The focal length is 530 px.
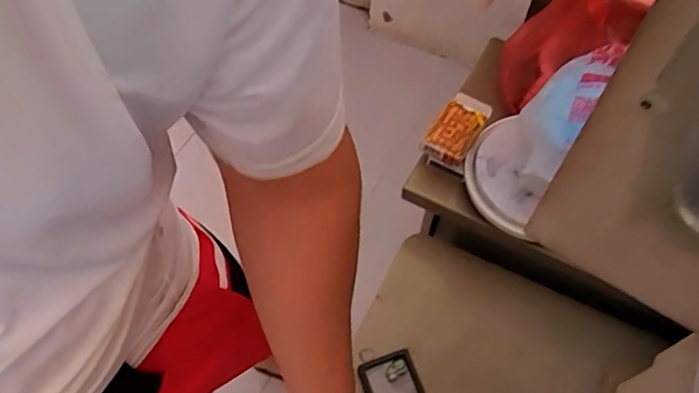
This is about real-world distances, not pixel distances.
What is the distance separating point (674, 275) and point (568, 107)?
0.684 feet

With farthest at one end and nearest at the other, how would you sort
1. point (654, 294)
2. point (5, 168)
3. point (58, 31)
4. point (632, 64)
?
point (654, 294), point (632, 64), point (5, 168), point (58, 31)

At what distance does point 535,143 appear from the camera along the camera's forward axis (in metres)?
0.584

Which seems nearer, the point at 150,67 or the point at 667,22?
the point at 150,67

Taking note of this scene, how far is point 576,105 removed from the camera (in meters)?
0.555

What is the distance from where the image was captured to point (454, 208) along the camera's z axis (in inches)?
27.37

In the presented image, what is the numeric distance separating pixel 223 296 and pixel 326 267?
24.7cm

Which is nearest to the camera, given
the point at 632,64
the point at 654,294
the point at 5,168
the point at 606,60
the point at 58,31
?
the point at 58,31

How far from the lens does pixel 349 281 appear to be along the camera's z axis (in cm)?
40.9

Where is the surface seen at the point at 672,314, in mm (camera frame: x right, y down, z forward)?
(290, 106, 456)

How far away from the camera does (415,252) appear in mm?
773

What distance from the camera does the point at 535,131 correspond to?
0.582 m

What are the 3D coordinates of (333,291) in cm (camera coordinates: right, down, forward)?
(-1.1, 7.3, 39.8)

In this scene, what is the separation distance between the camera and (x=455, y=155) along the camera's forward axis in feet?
2.192

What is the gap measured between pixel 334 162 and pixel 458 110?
0.393 metres

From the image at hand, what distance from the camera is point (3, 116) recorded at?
17.4cm

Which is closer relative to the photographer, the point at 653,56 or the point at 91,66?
the point at 91,66

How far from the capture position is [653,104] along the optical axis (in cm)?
33.7

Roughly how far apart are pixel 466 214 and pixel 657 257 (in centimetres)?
29.2

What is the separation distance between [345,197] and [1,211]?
0.210 meters

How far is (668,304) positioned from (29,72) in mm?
492

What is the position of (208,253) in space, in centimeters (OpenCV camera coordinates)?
(-15.3, 6.4, 57.6)

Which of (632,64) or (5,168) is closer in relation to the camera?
(5,168)
